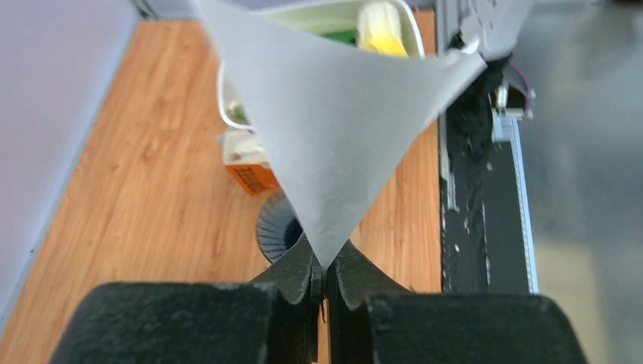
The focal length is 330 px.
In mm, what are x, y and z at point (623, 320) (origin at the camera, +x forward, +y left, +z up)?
(433, -395, -180)

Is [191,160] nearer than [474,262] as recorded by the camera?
No

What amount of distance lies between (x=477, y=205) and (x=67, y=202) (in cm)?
74.8

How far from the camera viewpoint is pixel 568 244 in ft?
1.57

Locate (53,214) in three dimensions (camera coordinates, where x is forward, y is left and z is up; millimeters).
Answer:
(622, 526, -57)

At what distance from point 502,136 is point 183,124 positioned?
1.969ft

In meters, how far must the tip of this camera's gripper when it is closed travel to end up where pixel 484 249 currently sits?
0.42

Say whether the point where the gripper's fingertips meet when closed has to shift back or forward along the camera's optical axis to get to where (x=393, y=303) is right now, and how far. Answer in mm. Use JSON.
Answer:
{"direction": "back", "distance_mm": 117}

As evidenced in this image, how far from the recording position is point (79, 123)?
27.05 inches

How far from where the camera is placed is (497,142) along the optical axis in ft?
1.81

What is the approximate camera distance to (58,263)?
1.897 feet

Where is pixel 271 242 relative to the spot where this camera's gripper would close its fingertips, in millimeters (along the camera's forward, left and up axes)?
(209, 59, -45)

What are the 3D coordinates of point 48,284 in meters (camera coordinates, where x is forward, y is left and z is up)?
(0.565, 0.485, -0.174)

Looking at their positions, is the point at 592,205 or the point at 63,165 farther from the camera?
the point at 63,165

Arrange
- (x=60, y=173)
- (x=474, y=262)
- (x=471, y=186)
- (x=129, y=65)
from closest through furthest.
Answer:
1. (x=474, y=262)
2. (x=471, y=186)
3. (x=60, y=173)
4. (x=129, y=65)

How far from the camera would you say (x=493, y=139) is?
21.89 inches

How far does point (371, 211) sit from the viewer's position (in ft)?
1.77

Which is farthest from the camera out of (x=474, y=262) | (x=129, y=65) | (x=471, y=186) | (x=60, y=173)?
(x=129, y=65)

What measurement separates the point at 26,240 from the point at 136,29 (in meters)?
0.53

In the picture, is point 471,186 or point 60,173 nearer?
point 471,186

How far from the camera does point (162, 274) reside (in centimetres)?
54.5

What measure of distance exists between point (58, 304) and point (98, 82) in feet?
1.55

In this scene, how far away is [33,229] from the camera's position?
60.8 cm

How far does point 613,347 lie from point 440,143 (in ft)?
1.20

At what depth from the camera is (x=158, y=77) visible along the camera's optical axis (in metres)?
0.72

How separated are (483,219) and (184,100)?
617 millimetres

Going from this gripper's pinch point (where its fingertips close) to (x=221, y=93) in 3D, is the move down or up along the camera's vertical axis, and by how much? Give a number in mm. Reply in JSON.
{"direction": "up", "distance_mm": 179}
